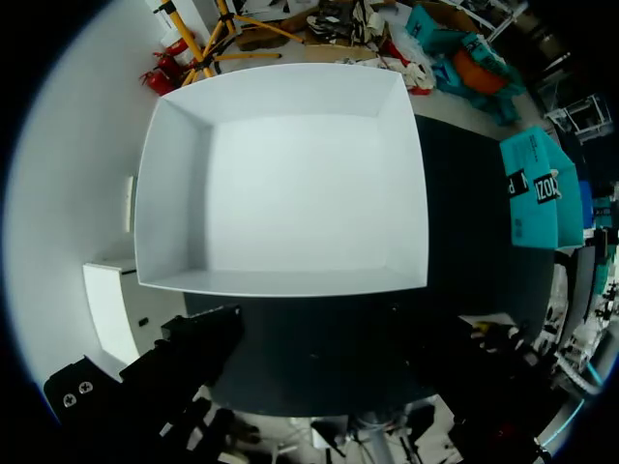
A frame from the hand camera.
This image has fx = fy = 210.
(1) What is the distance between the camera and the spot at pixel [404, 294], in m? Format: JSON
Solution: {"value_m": 0.349}
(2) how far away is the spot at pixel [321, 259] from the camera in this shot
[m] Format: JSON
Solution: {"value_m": 0.344}
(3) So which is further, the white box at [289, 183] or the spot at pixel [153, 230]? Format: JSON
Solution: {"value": "white box at [289, 183]"}
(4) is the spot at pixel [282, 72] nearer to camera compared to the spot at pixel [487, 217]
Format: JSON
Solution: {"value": true}
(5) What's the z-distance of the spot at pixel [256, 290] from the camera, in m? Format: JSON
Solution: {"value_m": 0.220}
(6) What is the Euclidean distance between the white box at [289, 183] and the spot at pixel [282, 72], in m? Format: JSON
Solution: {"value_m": 0.189}
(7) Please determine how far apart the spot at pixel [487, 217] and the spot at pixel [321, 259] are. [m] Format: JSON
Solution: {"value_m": 0.398}
